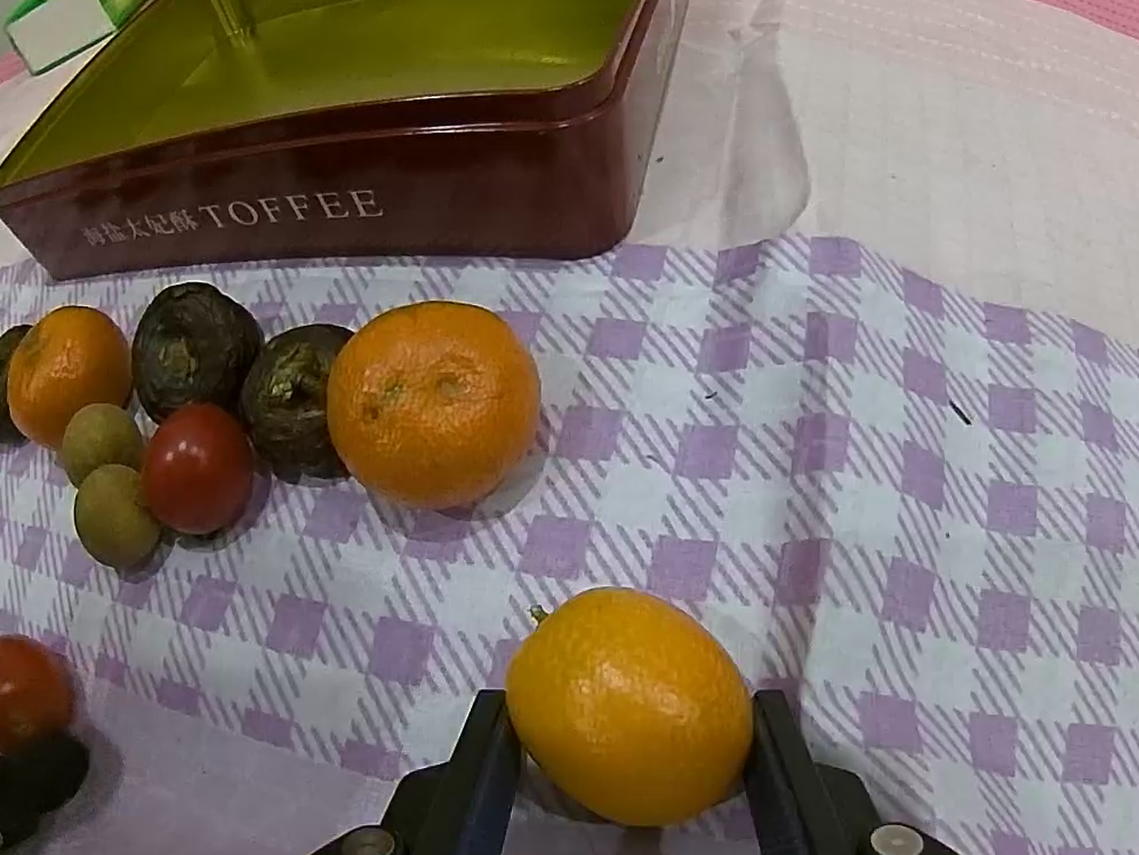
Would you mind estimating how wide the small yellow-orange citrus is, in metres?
0.040
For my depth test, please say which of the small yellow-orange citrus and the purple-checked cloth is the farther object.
purple-checked cloth
